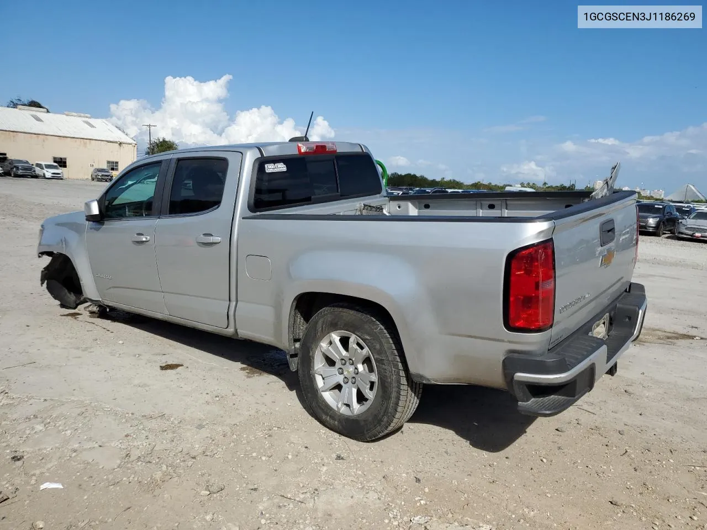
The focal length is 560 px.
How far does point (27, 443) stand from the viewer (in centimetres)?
346

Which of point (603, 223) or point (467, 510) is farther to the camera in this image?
point (603, 223)

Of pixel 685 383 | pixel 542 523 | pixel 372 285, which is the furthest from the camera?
pixel 685 383

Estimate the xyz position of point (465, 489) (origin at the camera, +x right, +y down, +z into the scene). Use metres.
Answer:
(0.62, 1.24, 3.10)

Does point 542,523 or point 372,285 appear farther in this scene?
point 372,285

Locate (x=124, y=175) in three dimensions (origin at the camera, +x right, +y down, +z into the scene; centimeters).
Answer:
(-219, -86, 539)

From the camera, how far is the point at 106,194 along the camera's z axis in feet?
18.3

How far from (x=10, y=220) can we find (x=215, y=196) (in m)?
13.7

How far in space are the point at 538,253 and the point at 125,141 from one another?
6661 centimetres

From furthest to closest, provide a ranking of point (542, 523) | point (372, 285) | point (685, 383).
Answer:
1. point (685, 383)
2. point (372, 285)
3. point (542, 523)

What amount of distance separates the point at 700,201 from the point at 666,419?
6560cm

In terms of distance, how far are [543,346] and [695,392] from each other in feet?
8.01

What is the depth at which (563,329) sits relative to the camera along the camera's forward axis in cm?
312

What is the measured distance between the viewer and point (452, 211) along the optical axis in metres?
5.25

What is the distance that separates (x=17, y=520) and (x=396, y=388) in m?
2.06

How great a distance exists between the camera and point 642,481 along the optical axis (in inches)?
126

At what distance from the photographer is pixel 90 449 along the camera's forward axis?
11.2 feet

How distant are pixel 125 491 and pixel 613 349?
3.01 meters

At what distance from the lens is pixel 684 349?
574 centimetres

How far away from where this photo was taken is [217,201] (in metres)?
4.37

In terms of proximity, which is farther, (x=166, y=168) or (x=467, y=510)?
(x=166, y=168)

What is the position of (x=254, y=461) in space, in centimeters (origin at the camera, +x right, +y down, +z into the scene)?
(-59, 117, 335)

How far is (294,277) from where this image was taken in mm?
3775
